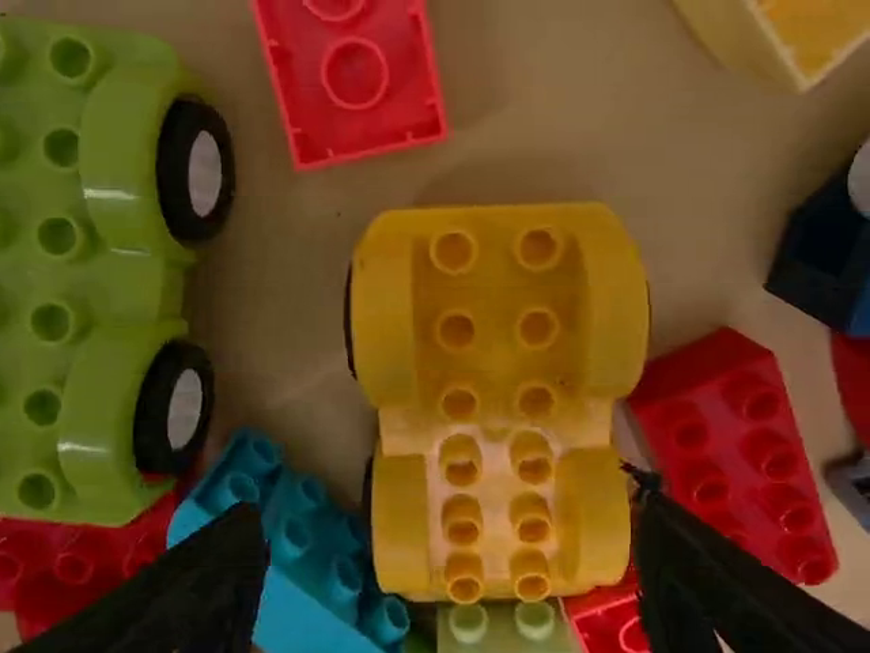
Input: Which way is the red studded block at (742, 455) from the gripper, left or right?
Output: Right.
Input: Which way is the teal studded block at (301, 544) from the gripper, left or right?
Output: Left.
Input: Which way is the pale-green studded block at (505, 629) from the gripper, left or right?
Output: Right.
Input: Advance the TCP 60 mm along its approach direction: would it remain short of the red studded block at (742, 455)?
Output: Nope.
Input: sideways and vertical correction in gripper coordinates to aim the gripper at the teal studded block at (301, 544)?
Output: 3.4 cm left / 2.4 cm down.
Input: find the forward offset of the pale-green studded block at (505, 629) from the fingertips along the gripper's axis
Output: About 1.3 cm.
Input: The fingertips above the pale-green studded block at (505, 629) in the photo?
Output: Yep.
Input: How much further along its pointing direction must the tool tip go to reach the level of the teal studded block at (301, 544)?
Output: About 1.7 cm.
